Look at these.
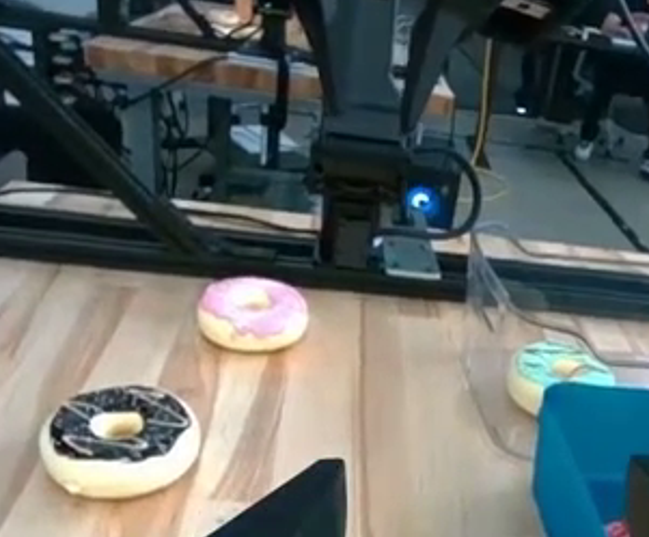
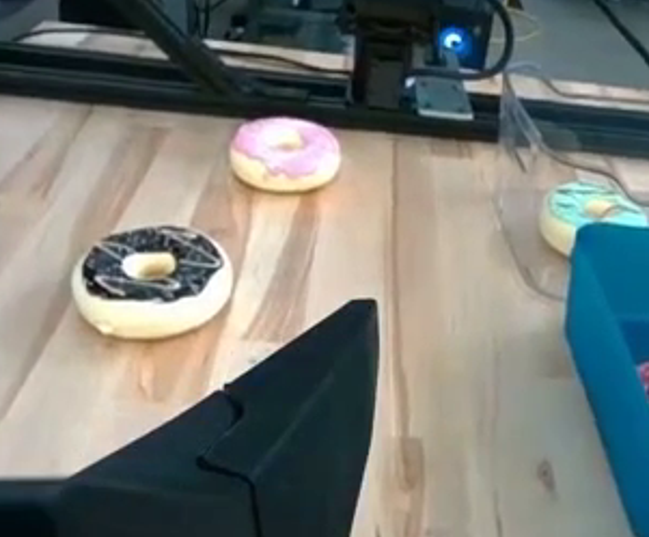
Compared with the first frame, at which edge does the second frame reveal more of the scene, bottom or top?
bottom
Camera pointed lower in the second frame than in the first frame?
yes
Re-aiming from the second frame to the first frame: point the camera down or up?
up
